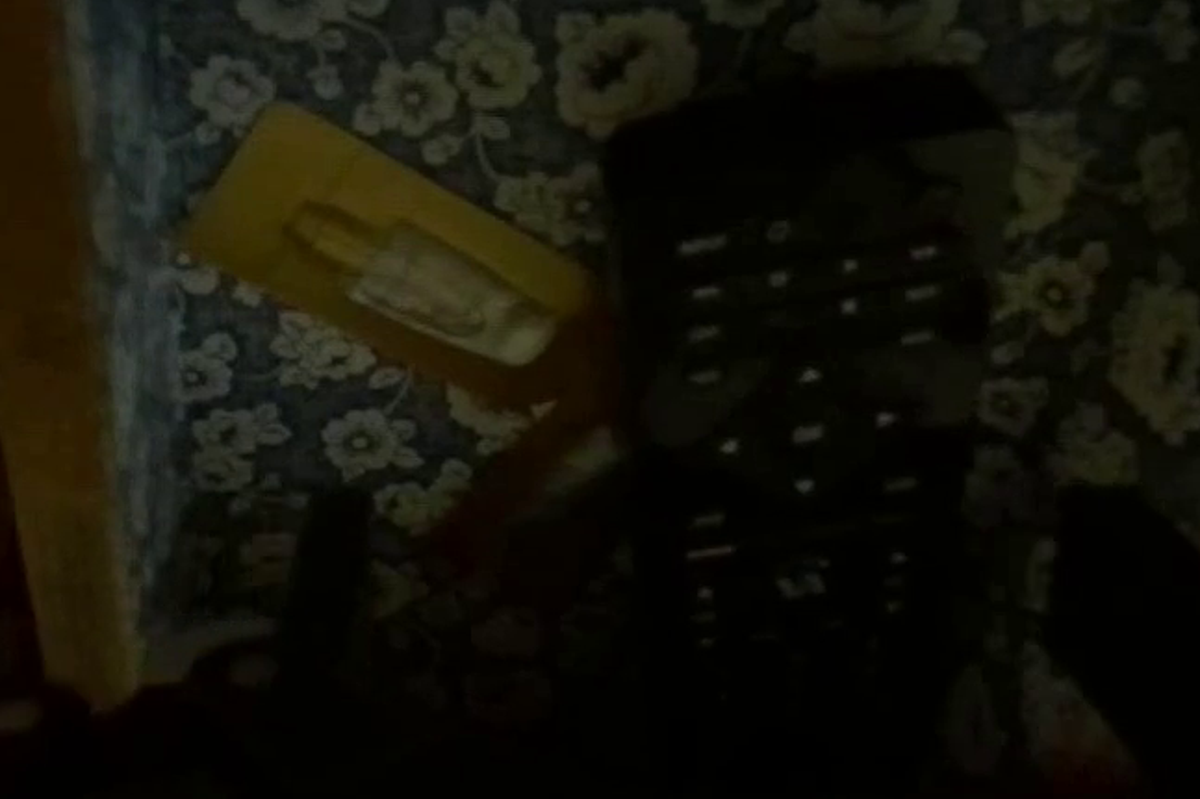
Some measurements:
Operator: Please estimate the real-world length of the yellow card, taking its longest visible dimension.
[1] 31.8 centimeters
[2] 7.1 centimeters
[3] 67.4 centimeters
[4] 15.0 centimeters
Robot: 2
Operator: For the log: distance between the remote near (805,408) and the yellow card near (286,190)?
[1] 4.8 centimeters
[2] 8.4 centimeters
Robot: 2
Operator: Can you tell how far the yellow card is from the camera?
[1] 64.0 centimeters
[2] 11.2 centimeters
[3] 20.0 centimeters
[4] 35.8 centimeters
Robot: 3
